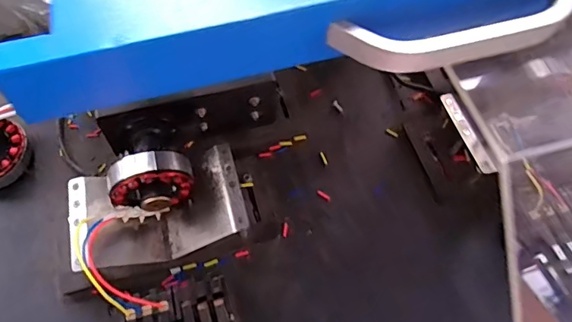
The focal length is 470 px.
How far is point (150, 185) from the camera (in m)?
0.47
